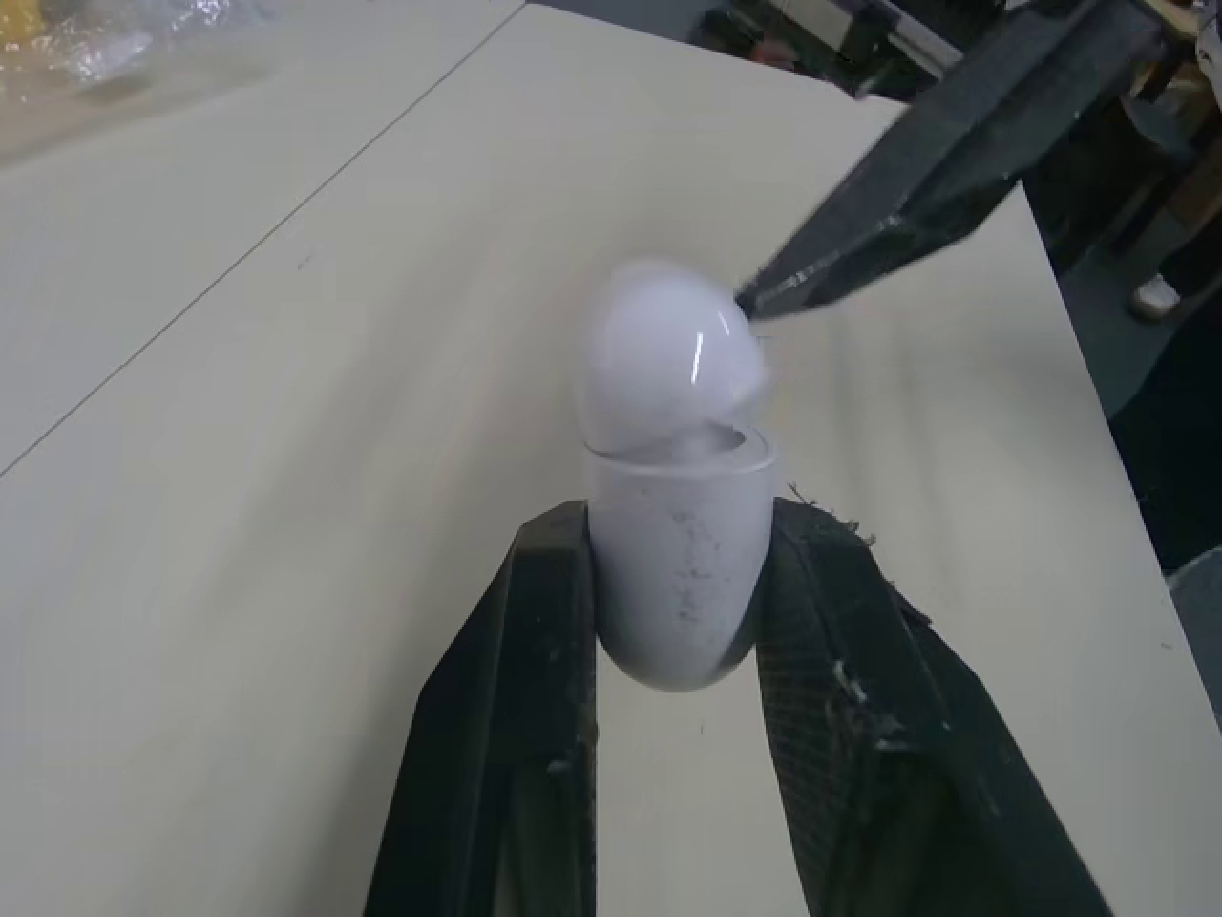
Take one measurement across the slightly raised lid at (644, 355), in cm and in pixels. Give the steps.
Real size ≈ 1.8 cm
Edge pixels: (581, 375), (747, 323)
Apparent size = √((747 − 581)² + (375 − 323)²) = 174 px
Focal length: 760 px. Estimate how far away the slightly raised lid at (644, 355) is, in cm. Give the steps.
Depth = focal length × real size ÷ apparent size = 760 × 1.8 ÷ 174 = 7.9 cm
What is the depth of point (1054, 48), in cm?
9.4
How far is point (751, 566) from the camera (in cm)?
7.6
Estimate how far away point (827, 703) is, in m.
0.064
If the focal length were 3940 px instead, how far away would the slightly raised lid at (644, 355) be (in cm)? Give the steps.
Depth = focal length × real size ÷ apparent size = 3940 × 1.8 ÷ 174 = 40.8 cm
